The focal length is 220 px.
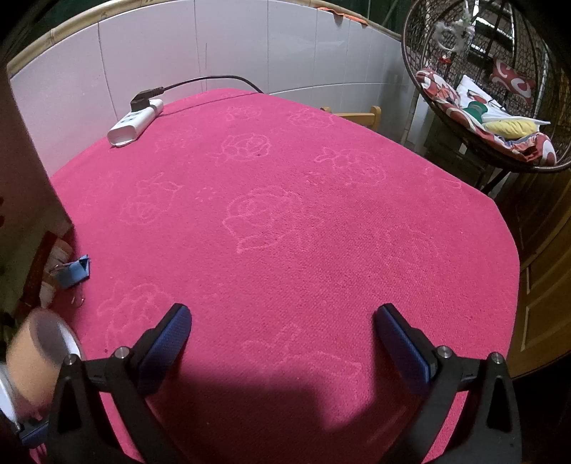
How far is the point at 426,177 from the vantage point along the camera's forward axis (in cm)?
18.4

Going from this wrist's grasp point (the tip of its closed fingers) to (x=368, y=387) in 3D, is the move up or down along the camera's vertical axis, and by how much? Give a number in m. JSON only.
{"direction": "down", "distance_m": 0.037}

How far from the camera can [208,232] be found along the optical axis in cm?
14.4

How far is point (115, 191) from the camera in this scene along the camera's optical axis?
175mm

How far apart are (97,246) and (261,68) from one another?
1.761 ft

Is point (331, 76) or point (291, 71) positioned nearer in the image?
point (291, 71)

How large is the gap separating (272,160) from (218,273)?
119 mm

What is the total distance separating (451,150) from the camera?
125.5cm

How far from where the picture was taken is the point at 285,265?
5.10 inches

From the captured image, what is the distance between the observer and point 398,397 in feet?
0.266

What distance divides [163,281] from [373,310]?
0.126 meters

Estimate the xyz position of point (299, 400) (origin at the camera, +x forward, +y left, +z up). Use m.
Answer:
(0.084, -0.007, -0.076)

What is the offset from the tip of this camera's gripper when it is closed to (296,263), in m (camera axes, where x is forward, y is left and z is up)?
(0.002, -0.007, 0.023)

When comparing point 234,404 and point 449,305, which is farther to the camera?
point 449,305

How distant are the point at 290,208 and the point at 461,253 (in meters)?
0.142

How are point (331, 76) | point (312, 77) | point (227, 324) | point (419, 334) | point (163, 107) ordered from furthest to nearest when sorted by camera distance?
1. point (331, 76)
2. point (312, 77)
3. point (163, 107)
4. point (227, 324)
5. point (419, 334)

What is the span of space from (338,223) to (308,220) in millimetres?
22

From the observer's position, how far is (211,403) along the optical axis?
0.081 meters

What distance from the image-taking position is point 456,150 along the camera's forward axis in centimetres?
122.9

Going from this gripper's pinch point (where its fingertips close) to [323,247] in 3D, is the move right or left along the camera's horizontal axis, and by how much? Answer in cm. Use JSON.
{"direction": "right", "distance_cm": 2.4}

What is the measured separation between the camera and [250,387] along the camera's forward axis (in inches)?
3.47

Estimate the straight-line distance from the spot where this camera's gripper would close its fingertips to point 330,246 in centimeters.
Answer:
4.4

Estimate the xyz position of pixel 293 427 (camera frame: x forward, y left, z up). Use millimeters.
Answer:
(76, -5, -88)

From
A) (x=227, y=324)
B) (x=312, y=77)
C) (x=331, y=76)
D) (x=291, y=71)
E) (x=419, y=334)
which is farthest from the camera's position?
(x=331, y=76)

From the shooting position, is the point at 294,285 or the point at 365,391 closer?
the point at 365,391

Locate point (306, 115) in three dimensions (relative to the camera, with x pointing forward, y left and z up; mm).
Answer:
(260, -31, 168)

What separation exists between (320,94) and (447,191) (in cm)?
65.0
